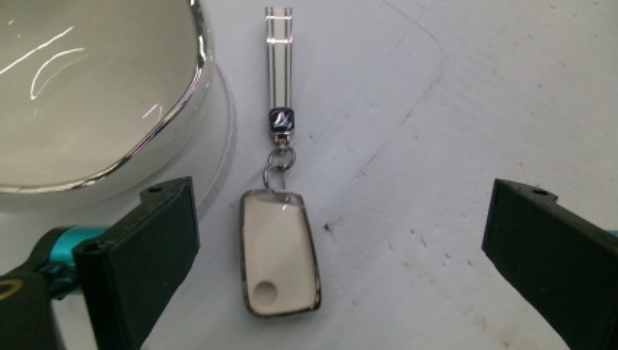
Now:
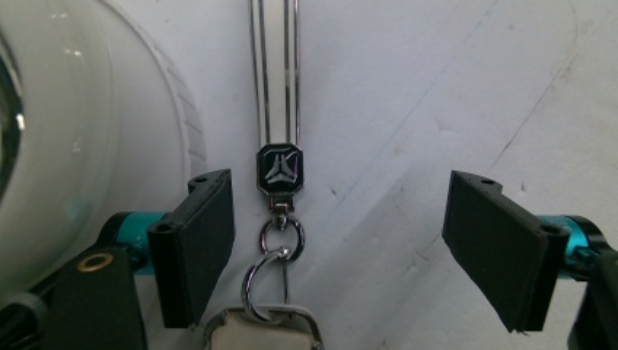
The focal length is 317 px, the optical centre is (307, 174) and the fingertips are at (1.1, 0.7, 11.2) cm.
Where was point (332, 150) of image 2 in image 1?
[310, 115]
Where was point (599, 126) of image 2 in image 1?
[456, 107]
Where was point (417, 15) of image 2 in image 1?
[357, 46]
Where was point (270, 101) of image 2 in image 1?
[276, 87]
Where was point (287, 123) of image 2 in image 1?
[285, 98]
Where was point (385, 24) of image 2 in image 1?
[340, 50]
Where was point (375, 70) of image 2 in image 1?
[334, 74]
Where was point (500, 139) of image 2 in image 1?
[403, 112]
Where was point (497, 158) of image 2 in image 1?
[402, 122]
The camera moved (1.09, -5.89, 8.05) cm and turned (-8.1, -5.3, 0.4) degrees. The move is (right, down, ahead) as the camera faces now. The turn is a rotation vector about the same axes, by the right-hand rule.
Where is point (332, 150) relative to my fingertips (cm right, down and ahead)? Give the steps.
In image 1: (310, 115)
Lens distortion: small
With the camera's turn undone = (310, 115) rotated by (8.1, 5.3, -0.4) degrees = (340, 66)
Parallax in y = 66 - 150 = -84 px
Pixels from centre = 66 - 174 = -108 px
Depth = (focal length * move down - pixels from centre * move ahead) / parallax = (317 * (-5.89) - (-108) * 8.05) / (-84) = (-1867.13 - (-869.4)) / (-84) = -997.73 / (-84) = 11.9 cm
Right of the camera = (x - centre x) * depth / focal length = (332 - 307) * 11.9 / 317 = 0.9 cm
Down from the camera = (y - centre y) * depth / focal length = (150 - 174) * 11.9 / 317 = -0.9 cm
Offset = (right, down, depth) - fingertips = (0.9, -0.9, 11.9) - (1.1, 0.7, 11.2) = (-0.2, -1.6, 0.7) cm
Between the fingers? maybe
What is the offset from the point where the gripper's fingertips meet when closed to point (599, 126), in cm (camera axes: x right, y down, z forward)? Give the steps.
In image 1: (456, 107)
Lens distortion: small
With the camera's turn undone = (456, 107) rotated by (8.1, 5.3, -0.4) degrees = (500, 52)
Parallax in x = 500 - 599 = -99 px
Pixels from centre = 500 - 307 = 193 px
Depth = (focal length * move right - pixels from centre * move ahead) / parallax = (317 * 1.09 - 193 * 8.05) / (-99) = (345.53 - 1553.65) / (-99) = -1208.12 / (-99) = 12.2 cm
Right of the camera ≈ 11.4 cm
Down from the camera ≈ -1.9 cm
Offset = (right, down, depth) - fingertips = (11.4, -1.9, 12.2) - (1.1, 0.7, 11.2) = (10.3, -2.6, 1.0) cm
Between the fingers? no
